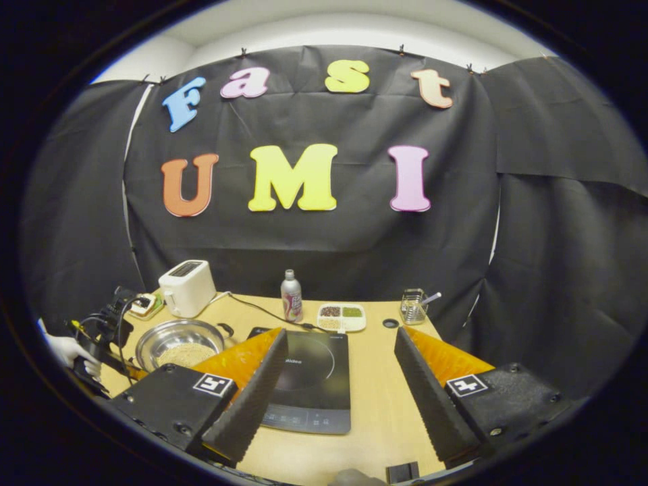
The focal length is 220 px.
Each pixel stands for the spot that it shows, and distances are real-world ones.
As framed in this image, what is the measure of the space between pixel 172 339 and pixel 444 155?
118.6cm

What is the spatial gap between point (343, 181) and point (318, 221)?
190 mm

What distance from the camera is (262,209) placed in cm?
82.0

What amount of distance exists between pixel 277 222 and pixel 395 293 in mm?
591

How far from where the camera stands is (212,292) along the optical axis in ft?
2.585

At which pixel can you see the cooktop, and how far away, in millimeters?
(311, 378), 385 millimeters

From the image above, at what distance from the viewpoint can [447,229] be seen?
0.778 m

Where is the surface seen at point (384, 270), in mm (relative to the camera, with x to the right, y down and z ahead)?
(241, 124, 849)

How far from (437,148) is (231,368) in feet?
3.042

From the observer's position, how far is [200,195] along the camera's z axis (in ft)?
2.666

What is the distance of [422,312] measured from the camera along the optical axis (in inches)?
24.18

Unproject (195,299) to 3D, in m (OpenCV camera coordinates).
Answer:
(-0.460, 0.221, 0.654)

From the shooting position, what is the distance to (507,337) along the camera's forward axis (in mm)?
570

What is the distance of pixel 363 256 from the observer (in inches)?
33.06

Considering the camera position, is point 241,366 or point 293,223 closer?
point 241,366

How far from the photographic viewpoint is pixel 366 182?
0.777 metres

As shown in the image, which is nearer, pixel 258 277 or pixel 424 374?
pixel 424 374
